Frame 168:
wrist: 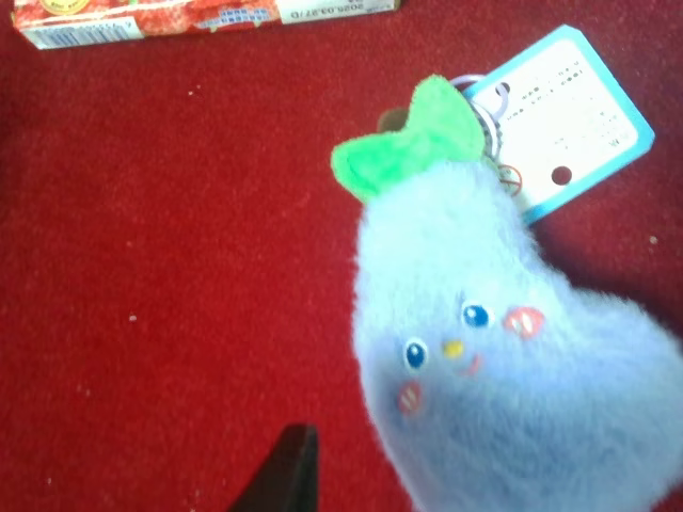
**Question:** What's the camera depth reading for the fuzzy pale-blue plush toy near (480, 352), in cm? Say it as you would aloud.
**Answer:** fourteen centimetres

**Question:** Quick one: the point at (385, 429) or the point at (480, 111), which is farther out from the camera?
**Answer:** the point at (480, 111)

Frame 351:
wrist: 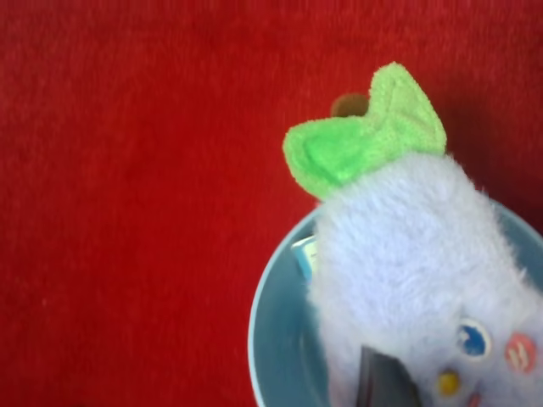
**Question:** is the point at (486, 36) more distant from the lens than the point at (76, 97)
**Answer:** no

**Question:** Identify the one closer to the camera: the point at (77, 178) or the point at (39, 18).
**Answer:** the point at (77, 178)

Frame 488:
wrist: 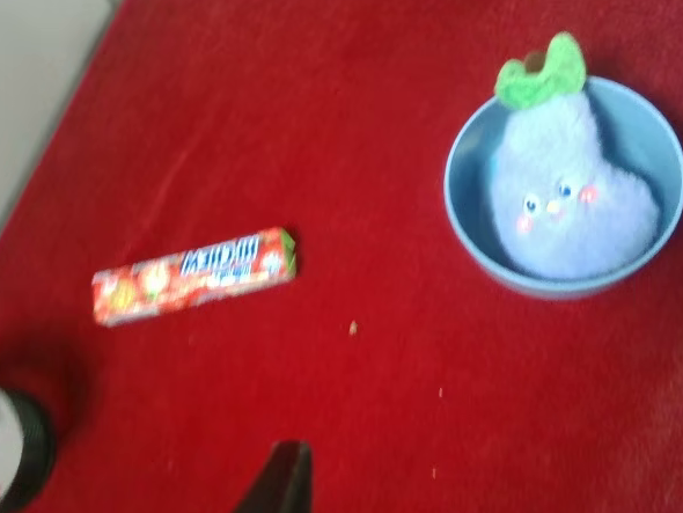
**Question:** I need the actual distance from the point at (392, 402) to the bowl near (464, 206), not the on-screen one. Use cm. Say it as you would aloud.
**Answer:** twelve centimetres

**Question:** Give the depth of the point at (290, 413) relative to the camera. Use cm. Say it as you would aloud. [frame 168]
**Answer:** twenty centimetres

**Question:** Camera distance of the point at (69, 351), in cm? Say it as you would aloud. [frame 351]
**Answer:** twenty-six centimetres

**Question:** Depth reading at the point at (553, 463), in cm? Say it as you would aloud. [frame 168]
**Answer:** thirteen centimetres

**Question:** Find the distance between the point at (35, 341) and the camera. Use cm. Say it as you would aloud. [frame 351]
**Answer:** twenty-six centimetres

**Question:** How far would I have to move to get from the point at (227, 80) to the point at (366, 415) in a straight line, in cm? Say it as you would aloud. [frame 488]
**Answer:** twenty-four centimetres

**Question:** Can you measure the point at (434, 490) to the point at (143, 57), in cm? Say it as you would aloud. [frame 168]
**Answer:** seventeen centimetres

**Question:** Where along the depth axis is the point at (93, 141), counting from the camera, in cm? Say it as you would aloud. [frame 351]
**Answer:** twenty-nine centimetres

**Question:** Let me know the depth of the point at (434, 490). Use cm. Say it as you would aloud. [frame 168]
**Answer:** fourteen centimetres

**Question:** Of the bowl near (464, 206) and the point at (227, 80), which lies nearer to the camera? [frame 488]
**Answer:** the bowl near (464, 206)

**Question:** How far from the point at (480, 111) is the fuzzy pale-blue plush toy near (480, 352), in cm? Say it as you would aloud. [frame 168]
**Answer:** nine centimetres

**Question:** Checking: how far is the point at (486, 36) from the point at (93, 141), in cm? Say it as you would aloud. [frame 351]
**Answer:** twenty-two centimetres

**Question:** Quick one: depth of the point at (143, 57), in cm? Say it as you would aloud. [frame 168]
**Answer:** twenty-two centimetres

